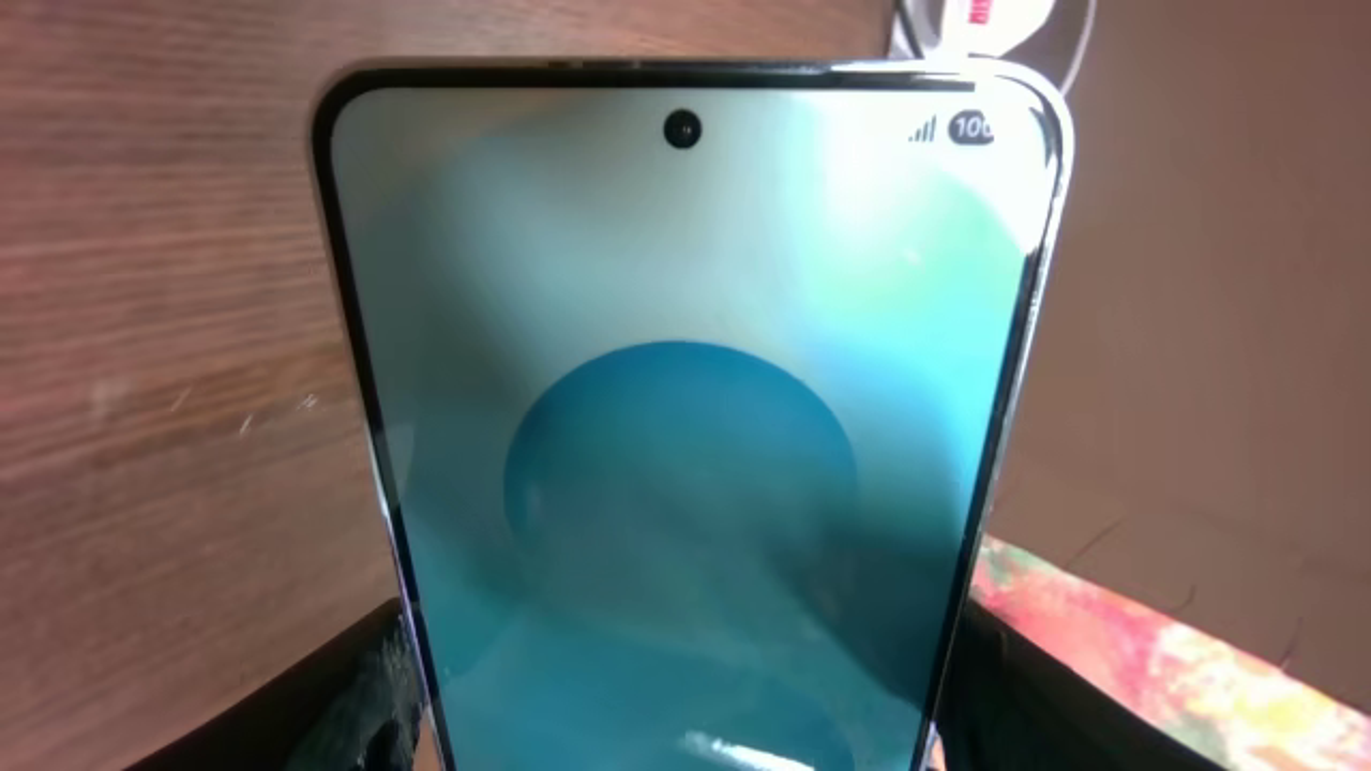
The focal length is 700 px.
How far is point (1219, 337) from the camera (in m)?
0.692
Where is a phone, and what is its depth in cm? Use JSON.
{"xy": [692, 264], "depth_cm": 6.5}
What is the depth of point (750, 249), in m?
0.064
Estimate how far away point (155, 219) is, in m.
0.119
